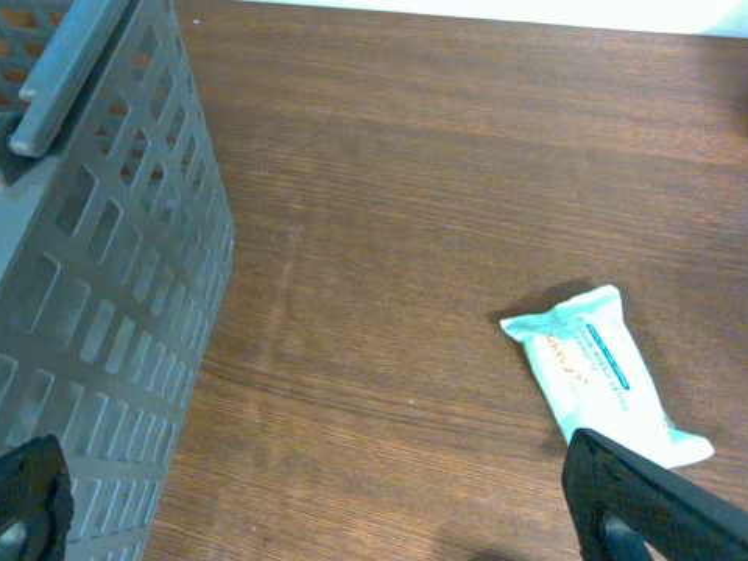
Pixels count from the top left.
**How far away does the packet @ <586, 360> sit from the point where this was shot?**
approximately 34.0 centimeters

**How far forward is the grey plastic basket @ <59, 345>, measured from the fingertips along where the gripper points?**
approximately 9.0 centimeters

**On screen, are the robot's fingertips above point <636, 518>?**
yes

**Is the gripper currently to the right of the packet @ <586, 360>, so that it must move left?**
no

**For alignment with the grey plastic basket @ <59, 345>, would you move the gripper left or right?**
left

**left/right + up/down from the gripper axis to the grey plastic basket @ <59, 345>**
9.8 centimeters left / 3.3 centimeters down

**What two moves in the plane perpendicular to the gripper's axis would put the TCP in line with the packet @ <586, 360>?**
18.0 centimeters right / 12.5 centimeters down

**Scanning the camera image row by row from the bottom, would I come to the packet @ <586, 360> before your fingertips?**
no

